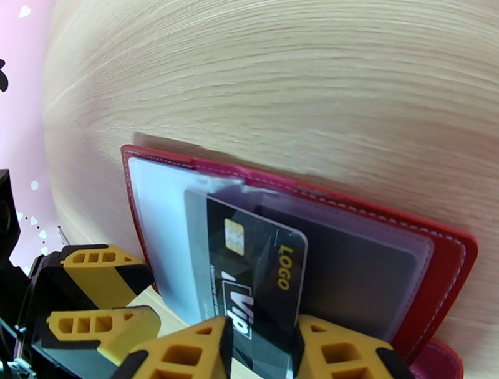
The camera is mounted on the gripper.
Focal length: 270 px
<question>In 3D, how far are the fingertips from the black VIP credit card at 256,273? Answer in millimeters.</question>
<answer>24</answer>
